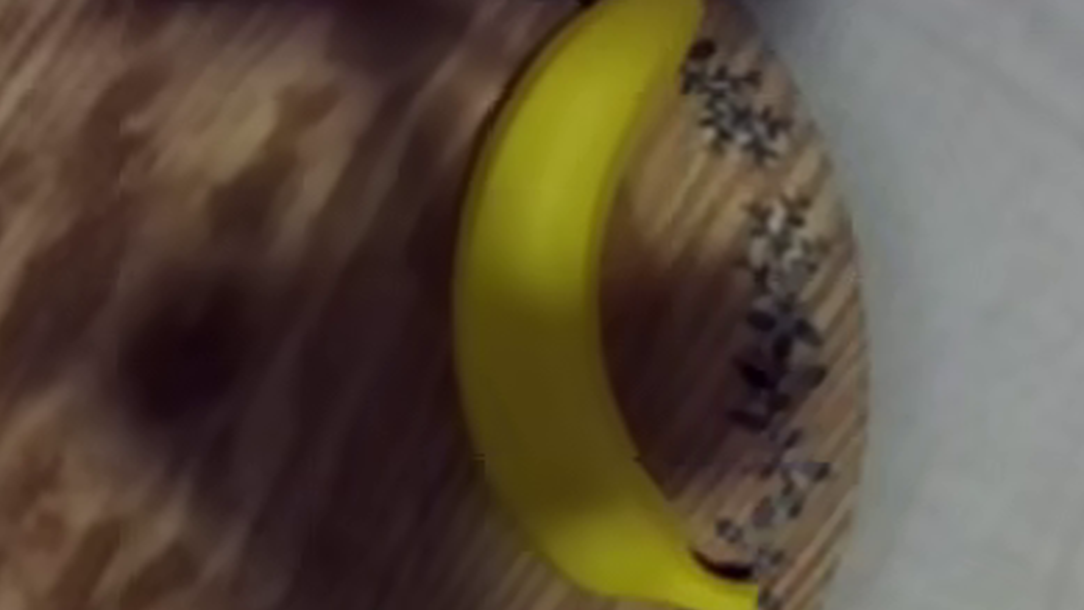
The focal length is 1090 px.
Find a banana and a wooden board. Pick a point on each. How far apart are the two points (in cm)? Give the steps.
Banana: pixel (583, 502), depth ≈ 23.2 cm
Wooden board: pixel (101, 449), depth ≈ 25.3 cm
Difference in the image plane ≈ 12.0 cm
Depth difference = 25.3 - 23.2 = 2.1 cm
Straight-line distance = sqrt(difference in the image plane^2 + depth difference^2) = sqrt(12.0^2 + 2.1^2) = 12.2 cm
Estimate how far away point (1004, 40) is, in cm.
25.0
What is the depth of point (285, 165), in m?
0.243
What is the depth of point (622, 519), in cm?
23.6
